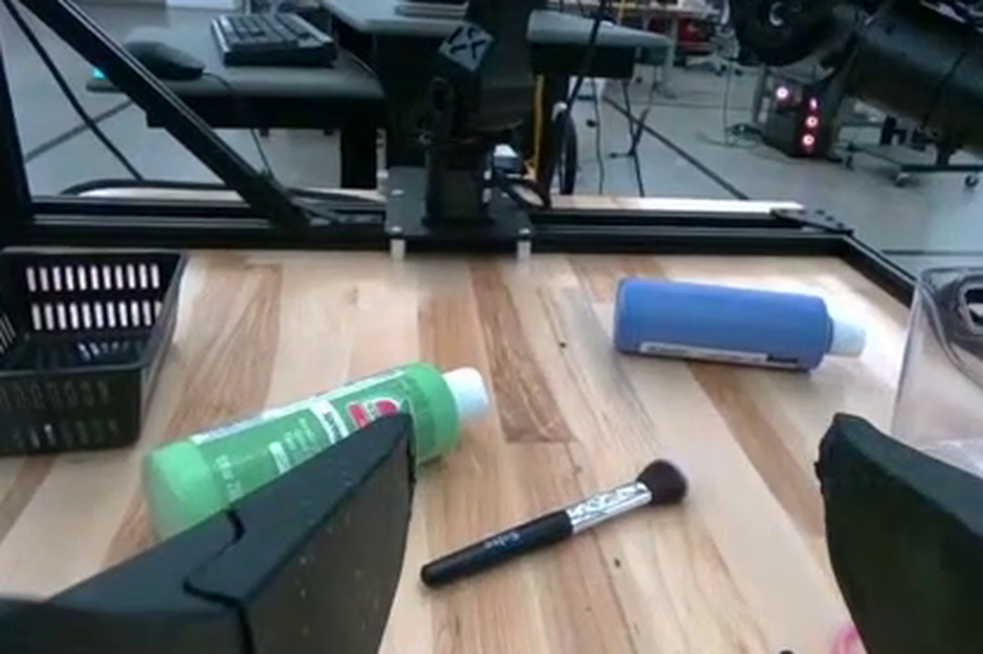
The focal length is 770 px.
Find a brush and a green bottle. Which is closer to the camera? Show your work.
Brush: at (659, 488), depth ≈ 37.1 cm
Green bottle: at (219, 464), depth ≈ 30.5 cm
Compare the depths: 30.5 < 37.1
Closer: green bottle
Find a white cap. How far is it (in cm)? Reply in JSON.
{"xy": [464, 382], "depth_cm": 39.7}
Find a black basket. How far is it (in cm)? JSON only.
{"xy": [67, 307], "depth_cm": 47.0}
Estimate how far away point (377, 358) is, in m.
0.48
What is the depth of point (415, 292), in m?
0.58
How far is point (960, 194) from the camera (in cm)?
424.7
